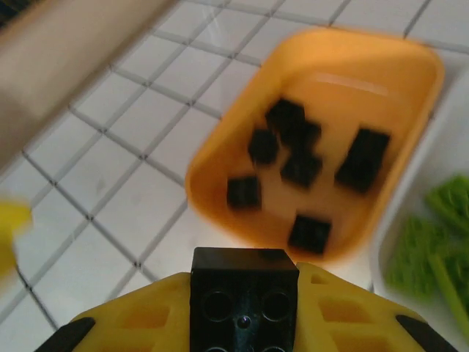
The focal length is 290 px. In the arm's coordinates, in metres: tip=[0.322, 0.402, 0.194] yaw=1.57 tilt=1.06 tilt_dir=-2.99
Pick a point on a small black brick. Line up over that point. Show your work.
Small black brick: at (310, 231)
Where the gripper would land: (240, 286)
Gap right in the image ~ 0.023 m
Gap up in the image ~ 0.076 m
Image right, in the arm's axes = (cos(yaw), sin(yaw)) = (cos(1.57), sin(1.57)) = (0.001, 1.000)
Image up, in the arm's axes = (-sin(yaw), cos(yaw)) = (-1.000, 0.001)
Move = gap right * image right + gap up * image up = 0.023 * (0.001, 1.000) + 0.076 * (-1.000, 0.001) = (-0.076, 0.023) m
Goal = tip + move = (0.322, 0.402) + (-0.076, 0.023) = (0.246, 0.425) m
Length of the move = sqrt((-0.076)**2 + 0.023**2) = 0.079 m
Lined up to begin with (within 0.02 m)? 0.079 >= 0.02, so no
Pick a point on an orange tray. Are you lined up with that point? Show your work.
Orange tray: at (354, 81)
Where the gripper would land: (240, 286)
Gap right in the image ~ 0.100 m
Gap up in the image ~ 0.251 m
Image right, in the arm's axes = (cos(yaw), sin(yaw)) = (cos(1.57), sin(1.57)) = (0.001, 1.000)
Image up, in the arm's axes = (-sin(yaw), cos(yaw)) = (-1.000, 0.001)
Move = gap right * image right + gap up * image up = 0.100 * (0.001, 1.000) + 0.251 * (-1.000, 0.001) = (-0.251, 0.100) m
Goal = tip + move = (0.322, 0.402) + (-0.251, 0.100) = (0.071, 0.502) m
Length of the move = sqrt((-0.251)**2 + 0.100**2) = 0.270 m
Lined up (within 0.02 m)? 0.270 >= 0.02, so no
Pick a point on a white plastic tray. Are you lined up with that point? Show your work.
White plastic tray: at (440, 157)
Where the gripper would land: (240, 286)
Gap right in the image ~ 0.151 m
Gap up in the image ~ 0.138 m
Image right, in the arm's axes = (cos(yaw), sin(yaw)) = (cos(1.57), sin(1.57)) = (0.001, 1.000)
Image up, in the arm's axes = (-sin(yaw), cos(yaw)) = (-1.000, 0.001)
Move = gap right * image right + gap up * image up = 0.151 * (0.001, 1.000) + 0.138 * (-1.000, 0.001) = (-0.138, 0.151) m
Goal = tip + move = (0.322, 0.402) + (-0.138, 0.151) = (0.184, 0.553) m
Length of the move = sqrt((-0.138)**2 + 0.151**2) = 0.205 m
Lined up (within 0.02 m)? 0.205 >= 0.02, so no
